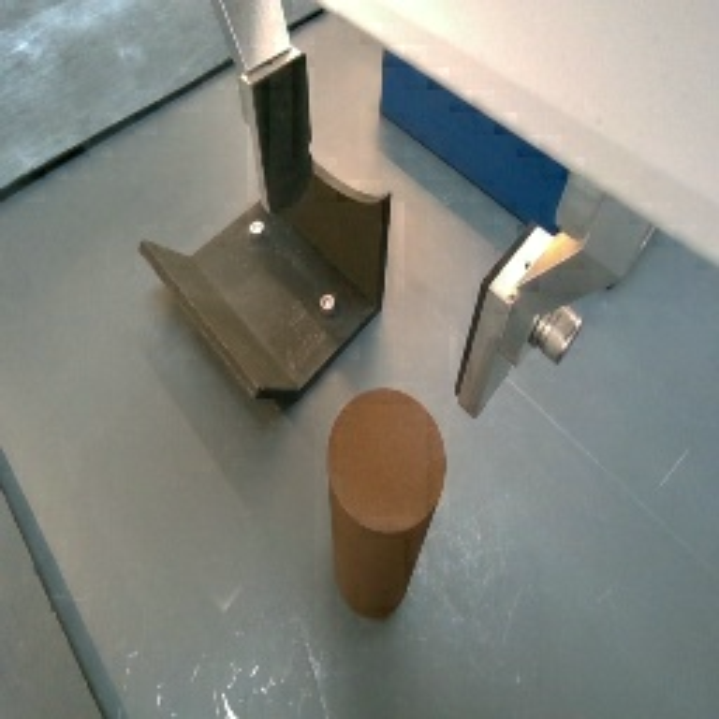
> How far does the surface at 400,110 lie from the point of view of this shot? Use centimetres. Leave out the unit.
38.7
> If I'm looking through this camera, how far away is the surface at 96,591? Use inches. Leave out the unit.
8.8
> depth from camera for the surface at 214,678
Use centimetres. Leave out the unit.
20.8
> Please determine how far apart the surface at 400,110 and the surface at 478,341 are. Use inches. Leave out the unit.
12.4
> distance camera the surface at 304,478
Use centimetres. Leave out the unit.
25.2
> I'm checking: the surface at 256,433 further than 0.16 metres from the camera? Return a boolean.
True
